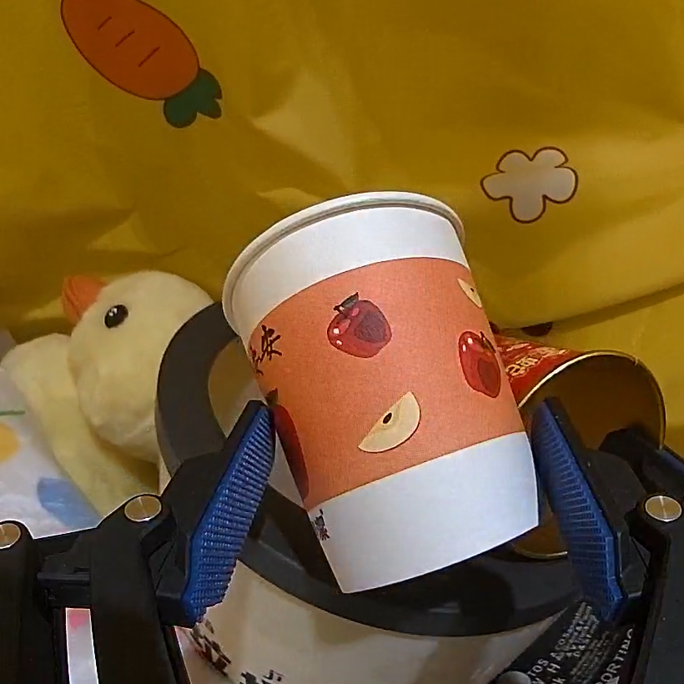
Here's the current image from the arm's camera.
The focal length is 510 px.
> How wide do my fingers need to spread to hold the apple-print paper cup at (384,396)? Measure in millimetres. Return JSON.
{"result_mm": 52}
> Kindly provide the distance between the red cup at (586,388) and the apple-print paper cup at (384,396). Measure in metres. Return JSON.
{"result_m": 0.096}
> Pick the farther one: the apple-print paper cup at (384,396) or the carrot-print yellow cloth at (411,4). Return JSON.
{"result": "carrot-print yellow cloth"}
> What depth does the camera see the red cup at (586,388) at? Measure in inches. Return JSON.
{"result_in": 6.5}
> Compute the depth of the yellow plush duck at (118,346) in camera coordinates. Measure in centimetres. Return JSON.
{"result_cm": 28.6}
